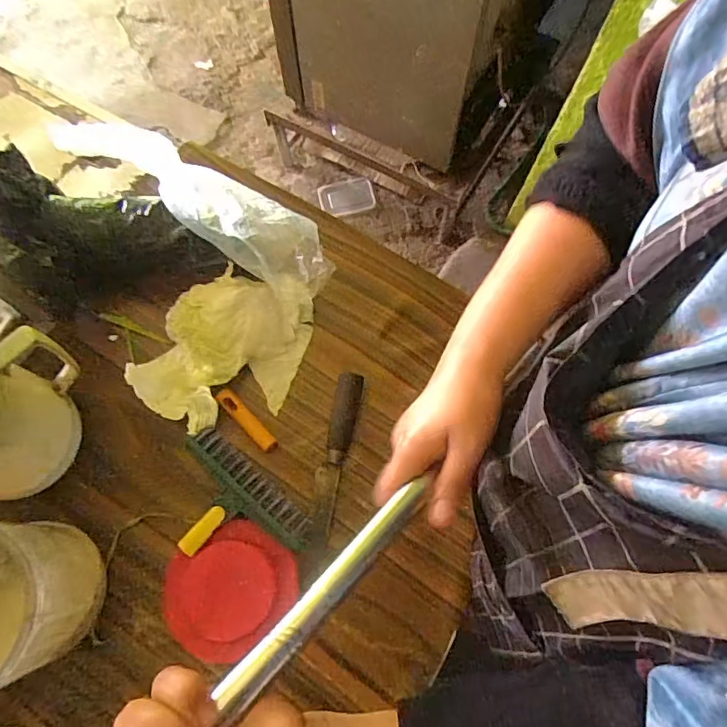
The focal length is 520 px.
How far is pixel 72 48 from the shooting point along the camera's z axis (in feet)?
6.308

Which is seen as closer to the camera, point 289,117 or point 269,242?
point 269,242

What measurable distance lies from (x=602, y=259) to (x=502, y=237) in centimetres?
121.8

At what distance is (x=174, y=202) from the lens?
0.615 meters

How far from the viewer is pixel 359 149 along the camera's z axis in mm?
1694

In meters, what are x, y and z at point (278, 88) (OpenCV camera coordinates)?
(-0.301, -0.976, 1.834)

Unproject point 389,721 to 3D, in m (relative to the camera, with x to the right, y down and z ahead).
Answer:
(0.013, 0.177, 0.255)

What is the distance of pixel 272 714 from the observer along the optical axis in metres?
0.237

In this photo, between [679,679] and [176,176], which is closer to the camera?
[679,679]

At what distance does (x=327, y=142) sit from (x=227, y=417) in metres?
1.166

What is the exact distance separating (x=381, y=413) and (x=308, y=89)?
115.7 centimetres

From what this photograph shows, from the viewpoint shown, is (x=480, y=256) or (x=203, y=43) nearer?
(x=480, y=256)

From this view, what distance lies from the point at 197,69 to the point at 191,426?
1.684 metres

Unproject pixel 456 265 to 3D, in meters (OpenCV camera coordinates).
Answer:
(0.262, -0.274, 1.451)

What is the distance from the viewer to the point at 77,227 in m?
0.606

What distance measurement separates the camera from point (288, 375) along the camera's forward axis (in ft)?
2.142

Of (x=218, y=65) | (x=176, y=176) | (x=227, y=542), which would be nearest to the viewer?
(x=227, y=542)

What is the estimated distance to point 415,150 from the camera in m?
1.474

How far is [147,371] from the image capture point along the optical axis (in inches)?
24.44

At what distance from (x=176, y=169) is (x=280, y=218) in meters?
0.177

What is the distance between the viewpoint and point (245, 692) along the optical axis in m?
0.238

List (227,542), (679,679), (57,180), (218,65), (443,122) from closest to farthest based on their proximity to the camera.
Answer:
(679,679)
(227,542)
(57,180)
(443,122)
(218,65)

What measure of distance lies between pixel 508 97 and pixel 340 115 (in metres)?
0.500
